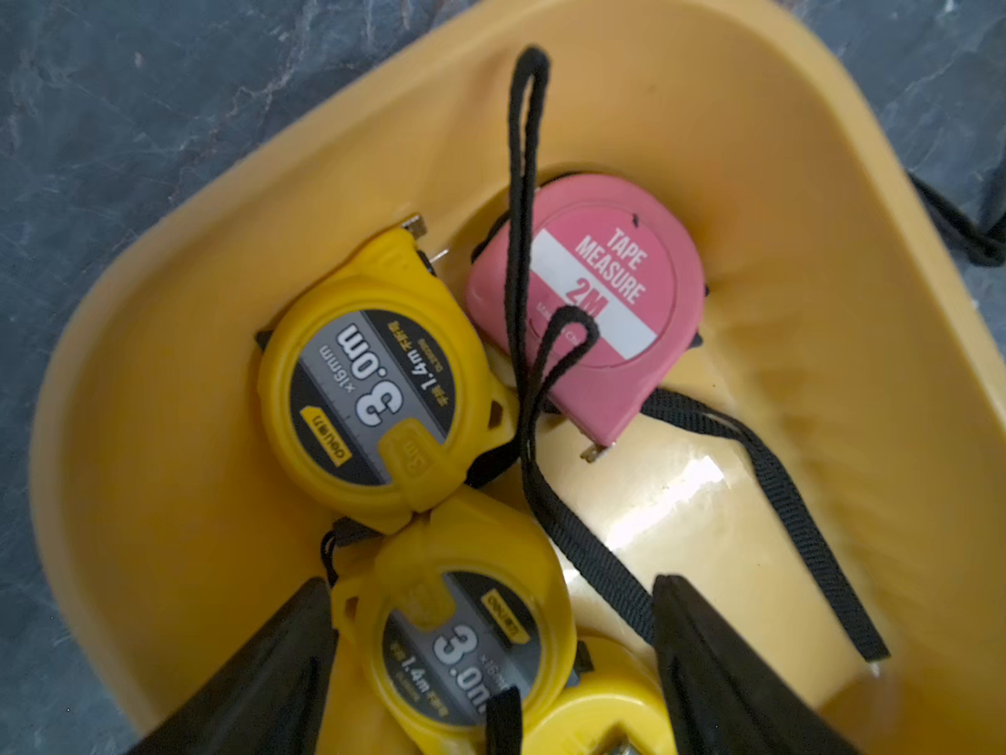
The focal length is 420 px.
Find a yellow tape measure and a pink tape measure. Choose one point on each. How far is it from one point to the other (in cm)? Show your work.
Yellow tape measure: at (386, 402), depth ≈ 10.2 cm
Pink tape measure: at (617, 263), depth ≈ 11.1 cm
Gap in the image plane ≈ 6.7 cm
Depth gap = 11.1 - 10.2 = 0.9 cm
Distance = sqrt(gap in the image plane^2 + depth gap^2) = sqrt(6.7^2 + 0.9^2) = 6.8 cm
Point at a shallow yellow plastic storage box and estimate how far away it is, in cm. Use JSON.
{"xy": [701, 98], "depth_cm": 8.8}
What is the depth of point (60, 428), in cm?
6.9
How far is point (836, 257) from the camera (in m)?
0.089
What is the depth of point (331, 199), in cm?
8.1
